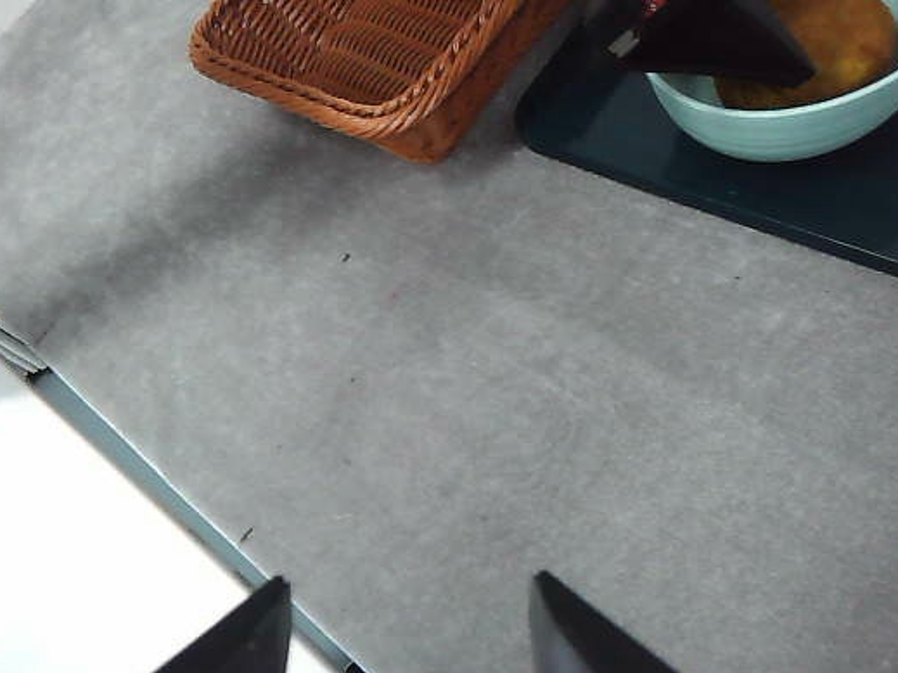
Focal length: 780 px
If you were moving the bowl at x=810, y=130 instead, would you move it right or left, as the camera sees it, to put it dead centre?
Answer:
left
Suppose the image is cut down the middle and the two halves trade places. Would the part of the bowl at x=810, y=130 then sit in the right-hand half?
Answer:
no
